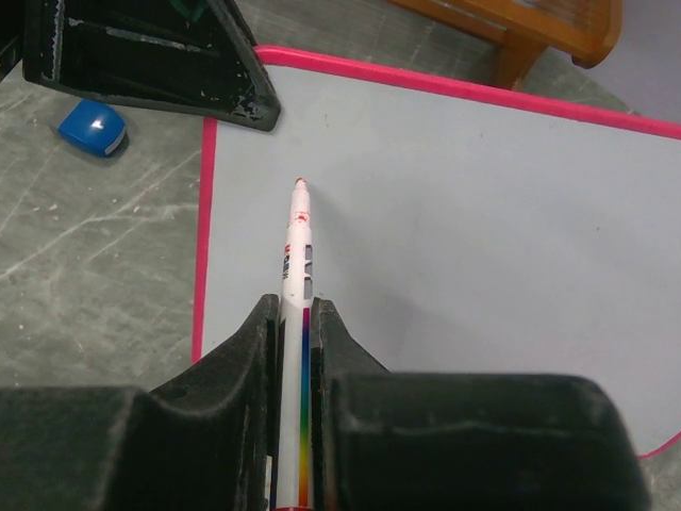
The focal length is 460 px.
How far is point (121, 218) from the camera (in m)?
0.40
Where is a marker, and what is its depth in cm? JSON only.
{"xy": [293, 455], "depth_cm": 10.7}
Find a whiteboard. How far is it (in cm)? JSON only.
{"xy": [537, 231], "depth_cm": 25.2}
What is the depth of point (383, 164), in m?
0.22
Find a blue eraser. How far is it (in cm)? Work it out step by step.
Location: (93, 127)
Edge pixels: (70, 111), (119, 144)
Size in pixels = √((119 - 70)² + (144 - 111)²) = 59 px
Physical size ≈ 4.8 cm
Depth = focal length · physical size / size in pixels = 460 · 4.8 / 59 = 37.4 cm
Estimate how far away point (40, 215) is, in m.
0.39
